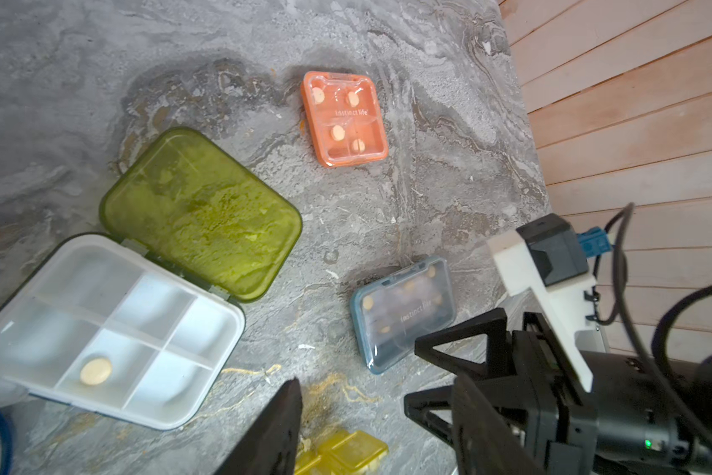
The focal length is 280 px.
Please say whether the shut blue-grey box at pixel (401,313) appears left or right of the open lime box at pixel (198,214) in the photo.
Answer: right
Tell me if the shut blue-grey box at pixel (401,313) is up or down from the open lime box at pixel (198,214) in this photo.
Answer: down
With a forward move of 200 millimeters, do the fingertips end up short of where they'd be level with the shut blue-grey box at pixel (401,313)? Reply YES or NO.
Answer: NO
